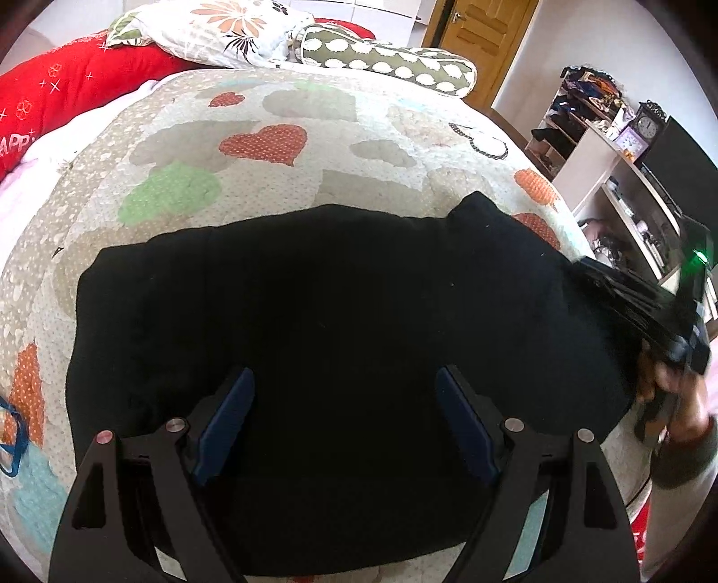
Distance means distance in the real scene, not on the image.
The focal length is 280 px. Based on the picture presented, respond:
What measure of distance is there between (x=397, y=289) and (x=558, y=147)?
2.146m

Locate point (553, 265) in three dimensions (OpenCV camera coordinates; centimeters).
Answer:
(18.3, -2.5, 19.4)

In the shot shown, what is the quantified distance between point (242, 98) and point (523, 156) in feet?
1.458

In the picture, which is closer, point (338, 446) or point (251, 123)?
point (338, 446)

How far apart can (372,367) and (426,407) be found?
3.4 centimetres

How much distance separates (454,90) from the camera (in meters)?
0.467

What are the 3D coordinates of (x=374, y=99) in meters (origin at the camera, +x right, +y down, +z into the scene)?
(0.044, -0.294, 0.343)

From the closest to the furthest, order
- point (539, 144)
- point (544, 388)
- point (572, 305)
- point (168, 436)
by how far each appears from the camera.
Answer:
point (168, 436) → point (544, 388) → point (572, 305) → point (539, 144)

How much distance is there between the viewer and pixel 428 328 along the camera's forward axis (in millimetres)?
147

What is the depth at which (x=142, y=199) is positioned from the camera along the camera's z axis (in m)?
0.177

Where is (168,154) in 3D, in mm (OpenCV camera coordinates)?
(-179, -141, 213)

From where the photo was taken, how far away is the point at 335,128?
0.277 m

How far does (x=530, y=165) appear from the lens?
0.342 m

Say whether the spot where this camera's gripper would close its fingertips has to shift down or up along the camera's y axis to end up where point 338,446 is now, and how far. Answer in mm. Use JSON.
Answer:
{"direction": "down", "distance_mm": 34}

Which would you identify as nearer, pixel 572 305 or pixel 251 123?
pixel 572 305

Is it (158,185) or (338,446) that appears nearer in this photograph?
(338,446)

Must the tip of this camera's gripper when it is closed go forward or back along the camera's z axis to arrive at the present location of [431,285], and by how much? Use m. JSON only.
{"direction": "forward", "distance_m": 0.028}

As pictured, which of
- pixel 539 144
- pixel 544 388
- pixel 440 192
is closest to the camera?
pixel 544 388

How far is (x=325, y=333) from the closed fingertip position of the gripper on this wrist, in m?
0.019

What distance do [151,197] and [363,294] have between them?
0.627 feet

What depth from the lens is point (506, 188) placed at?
0.266 meters

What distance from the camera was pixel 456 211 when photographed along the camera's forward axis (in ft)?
0.671

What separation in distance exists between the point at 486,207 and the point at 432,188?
5.6 cm

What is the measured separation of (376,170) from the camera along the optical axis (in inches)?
9.47

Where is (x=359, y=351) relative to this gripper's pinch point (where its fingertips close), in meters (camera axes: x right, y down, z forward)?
(0.007, -0.006, 0.004)

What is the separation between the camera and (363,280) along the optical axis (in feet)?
0.485

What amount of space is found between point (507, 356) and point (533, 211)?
0.686ft
